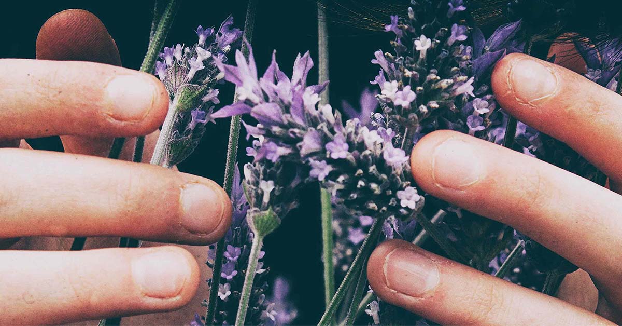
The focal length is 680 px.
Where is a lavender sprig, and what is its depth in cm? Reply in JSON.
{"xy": [191, 91], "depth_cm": 14.3}
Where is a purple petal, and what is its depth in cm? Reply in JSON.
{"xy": [232, 110], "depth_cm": 12.6}
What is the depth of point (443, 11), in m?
0.134
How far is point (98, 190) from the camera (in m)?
0.142
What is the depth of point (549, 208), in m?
0.144
